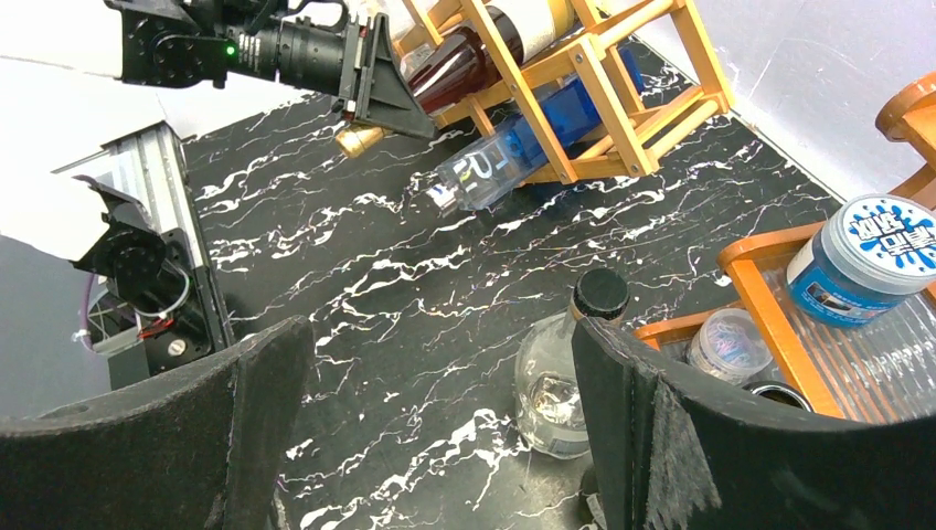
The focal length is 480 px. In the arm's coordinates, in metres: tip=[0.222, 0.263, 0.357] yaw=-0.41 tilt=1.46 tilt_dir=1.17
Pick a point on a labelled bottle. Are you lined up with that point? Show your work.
Labelled bottle: at (551, 416)
Going straight down, the gripper lands at: (490, 495)
Gap right in the image ≈ 0.051 m
Gap up in the image ≈ 0.032 m
Image right, in the arm's axes = (cos(yaw), sin(yaw)) = (cos(-0.41), sin(-0.41)) = (0.917, -0.399)
Image up, in the arm's axes = (-sin(yaw), cos(yaw)) = (0.399, 0.917)
Move = gap right × image right + gap up × image up = 0.051 × (0.917, -0.399) + 0.032 × (0.399, 0.917) = (0.060, 0.009) m
Target = tip + move = (0.222, 0.263) + (0.060, 0.009) = (0.282, 0.272) m
Length of the move = √(0.060² + 0.009²) = 0.061 m
Lined up (within 0.02 m)? 0.061 ≥ 0.02, so no
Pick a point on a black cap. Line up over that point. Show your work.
Black cap: at (599, 295)
Going straight down, the gripper lands at: (490, 495)
Gap right in the image ≈ 0.070 m
Gap up in the image ≈ 0.057 m
Image right, in the arm's axes = (cos(yaw), sin(yaw)) = (cos(-0.41), sin(-0.41)) = (0.917, -0.399)
Image up, in the arm's axes = (-sin(yaw), cos(yaw)) = (0.399, 0.917)
Move = gap right × image right + gap up × image up = 0.070 × (0.917, -0.399) + 0.057 × (0.399, 0.917) = (0.087, 0.024) m
Target = tip + move = (0.222, 0.263) + (0.087, 0.024) = (0.309, 0.287) m
Length of the move = √(0.087² + 0.024²) = 0.090 m
Lined up before the move (within 0.02 m)? 0.090 ≥ 0.02, so no
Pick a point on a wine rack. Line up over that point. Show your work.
Wine rack: at (638, 135)
Going straight down, the gripper lands at: (490, 495)
Gap right in the image ≈ 0.152 m
Gap up in the image ≈ 0.269 m
Image right, in the arm's axes = (cos(yaw), sin(yaw)) = (cos(-0.41), sin(-0.41)) = (0.917, -0.399)
Image up, in the arm's axes = (-sin(yaw), cos(yaw)) = (0.399, 0.917)
Move = gap right × image right + gap up × image up = 0.152 × (0.917, -0.399) + 0.269 × (0.399, 0.917) = (0.247, 0.186) m
Target = tip + move = (0.222, 0.263) + (0.247, 0.186) = (0.469, 0.449) m
Length of the move = √(0.247² + 0.186²) = 0.309 m
Lined up before the move (within 0.02 m)? 0.309 ≥ 0.02, so no
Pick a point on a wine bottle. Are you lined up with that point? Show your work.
Wine bottle: at (456, 72)
Going straight down, the gripper lands at: (490, 495)
Gap right in the image ≈ -0.012 m
Gap up in the image ≈ 0.374 m
Image right, in the arm's axes = (cos(yaw), sin(yaw)) = (cos(-0.41), sin(-0.41)) = (0.917, -0.399)
Image up, in the arm's axes = (-sin(yaw), cos(yaw)) = (0.399, 0.917)
Move = gap right × image right + gap up × image up = -0.012 × (0.917, -0.399) + 0.374 × (0.399, 0.917) = (0.138, 0.348) m
Target = tip + move = (0.222, 0.263) + (0.138, 0.348) = (0.360, 0.611) m
Length of the move = √(0.138² + 0.348²) = 0.374 m
Lined up (within 0.02 m)? 0.374 ≥ 0.02, so no
